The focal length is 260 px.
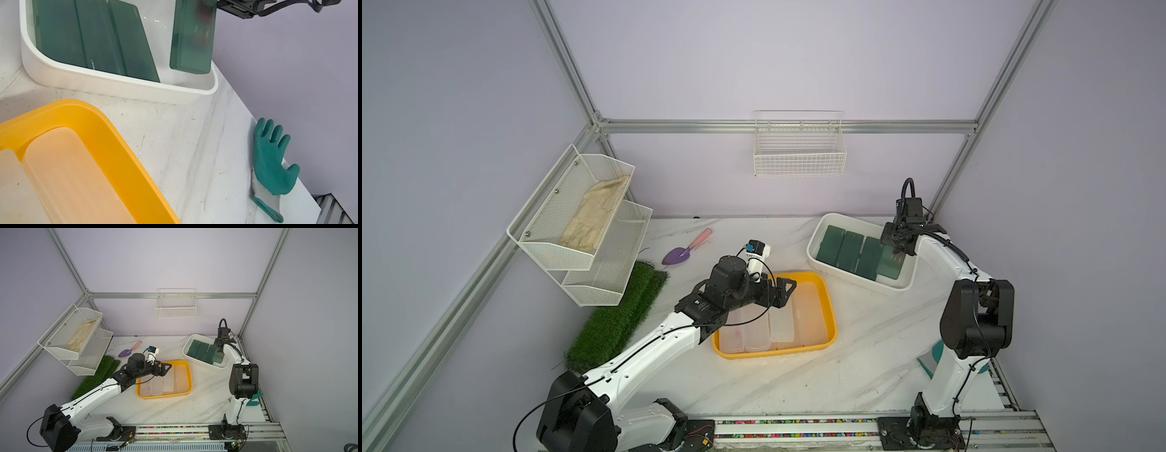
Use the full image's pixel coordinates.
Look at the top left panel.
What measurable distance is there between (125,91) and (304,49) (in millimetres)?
447

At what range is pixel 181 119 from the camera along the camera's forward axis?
0.507 m

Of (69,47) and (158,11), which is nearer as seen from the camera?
(69,47)

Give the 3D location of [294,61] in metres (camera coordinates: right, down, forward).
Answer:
(0.252, -0.110, 0.670)

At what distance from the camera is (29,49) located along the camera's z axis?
277mm

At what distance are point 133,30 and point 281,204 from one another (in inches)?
17.12

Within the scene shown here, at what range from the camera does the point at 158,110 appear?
0.479 m

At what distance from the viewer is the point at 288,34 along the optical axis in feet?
2.165

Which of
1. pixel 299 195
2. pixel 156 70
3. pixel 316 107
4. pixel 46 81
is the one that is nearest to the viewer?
pixel 46 81

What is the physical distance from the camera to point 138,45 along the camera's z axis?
1.574 feet

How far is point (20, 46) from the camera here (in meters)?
0.345

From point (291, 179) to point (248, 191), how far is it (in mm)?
127

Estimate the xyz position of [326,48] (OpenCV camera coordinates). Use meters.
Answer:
(0.296, -0.125, 0.633)

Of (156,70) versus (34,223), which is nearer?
(34,223)

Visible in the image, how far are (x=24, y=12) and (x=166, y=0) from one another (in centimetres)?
34.0

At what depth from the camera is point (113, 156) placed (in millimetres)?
305

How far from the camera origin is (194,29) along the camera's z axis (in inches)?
17.02
